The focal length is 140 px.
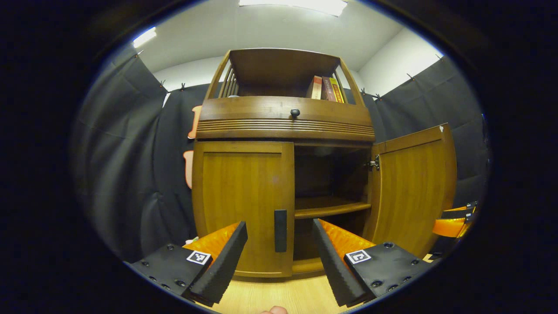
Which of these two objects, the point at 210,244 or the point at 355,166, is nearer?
the point at 210,244

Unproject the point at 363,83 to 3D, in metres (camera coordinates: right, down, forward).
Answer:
(1.221, -1.224, 1.413)

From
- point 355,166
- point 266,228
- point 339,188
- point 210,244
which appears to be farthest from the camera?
point 339,188

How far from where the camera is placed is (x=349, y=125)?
375 mm

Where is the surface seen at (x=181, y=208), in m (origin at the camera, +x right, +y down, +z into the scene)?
(-0.728, 0.413, 0.811)

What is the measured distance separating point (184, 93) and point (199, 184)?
1.152 meters

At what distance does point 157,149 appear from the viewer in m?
0.728

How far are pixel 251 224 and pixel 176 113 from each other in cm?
111.8

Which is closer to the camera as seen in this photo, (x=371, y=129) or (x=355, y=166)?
(x=371, y=129)

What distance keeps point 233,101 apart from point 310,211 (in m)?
0.436

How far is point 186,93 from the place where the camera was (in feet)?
3.013

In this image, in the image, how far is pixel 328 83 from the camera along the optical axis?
56.2 centimetres

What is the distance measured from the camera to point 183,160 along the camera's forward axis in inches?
32.77

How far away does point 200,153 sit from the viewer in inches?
13.28

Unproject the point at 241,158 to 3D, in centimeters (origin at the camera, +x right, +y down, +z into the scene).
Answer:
(-9.1, -0.3, 34.7)

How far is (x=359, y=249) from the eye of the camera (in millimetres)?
71

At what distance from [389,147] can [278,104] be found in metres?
0.347

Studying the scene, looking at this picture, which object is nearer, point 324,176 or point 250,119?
point 250,119

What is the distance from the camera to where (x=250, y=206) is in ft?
1.099

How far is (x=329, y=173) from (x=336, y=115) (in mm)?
416

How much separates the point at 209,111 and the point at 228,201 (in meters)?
0.298

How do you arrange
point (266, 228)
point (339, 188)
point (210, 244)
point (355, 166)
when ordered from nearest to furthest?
point (210, 244), point (266, 228), point (355, 166), point (339, 188)

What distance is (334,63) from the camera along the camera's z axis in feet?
1.739
